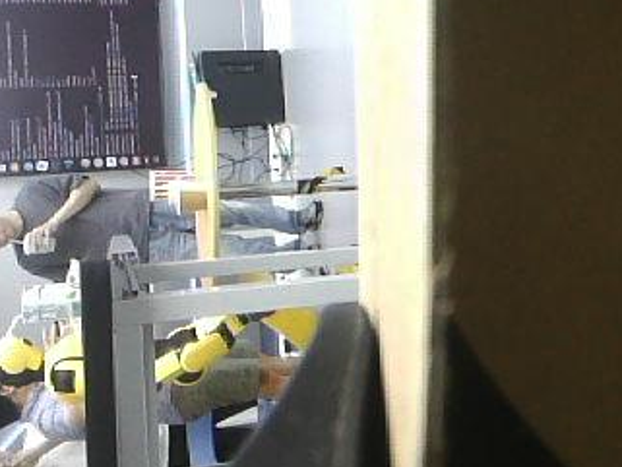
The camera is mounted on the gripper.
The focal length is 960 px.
Which one is less deep in the scene, the surface at [276, 0] or the surface at [107, 309]?
surface at [107, 309]
What's the z-distance of the surface at [33, 82] from the camera? Report lengths in m. Round it. Just the number.
5.2
How do the surface at [241, 43] and the surface at [132, 388] compare, which is closer to the camera?
surface at [132, 388]
Can you measure the surface at [241, 43] to the surface at [132, 388]? Report lengths in m. Round it. Just the number.
3.8
